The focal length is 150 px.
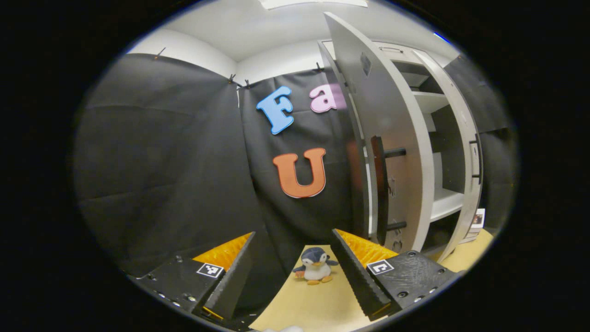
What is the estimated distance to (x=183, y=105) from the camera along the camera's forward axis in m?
0.517

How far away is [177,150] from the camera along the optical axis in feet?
1.664

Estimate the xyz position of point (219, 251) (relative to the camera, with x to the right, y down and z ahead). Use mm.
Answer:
(-61, 77, 91)

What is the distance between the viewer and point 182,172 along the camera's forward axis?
526 millimetres

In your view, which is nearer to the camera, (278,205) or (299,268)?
(299,268)

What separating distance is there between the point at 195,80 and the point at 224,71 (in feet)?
2.395

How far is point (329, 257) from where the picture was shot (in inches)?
27.28

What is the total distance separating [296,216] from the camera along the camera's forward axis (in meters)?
0.958

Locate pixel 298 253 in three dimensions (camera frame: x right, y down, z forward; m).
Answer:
(0.035, 0.756, 0.967)

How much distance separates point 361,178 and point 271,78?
1.049 meters

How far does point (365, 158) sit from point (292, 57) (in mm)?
1206

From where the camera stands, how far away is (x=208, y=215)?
61.1cm

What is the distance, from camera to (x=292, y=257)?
0.980m

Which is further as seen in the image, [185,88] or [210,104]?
[210,104]

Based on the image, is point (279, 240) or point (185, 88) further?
point (279, 240)

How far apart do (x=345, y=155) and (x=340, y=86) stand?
59.3 centimetres

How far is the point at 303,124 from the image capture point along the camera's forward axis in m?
0.920
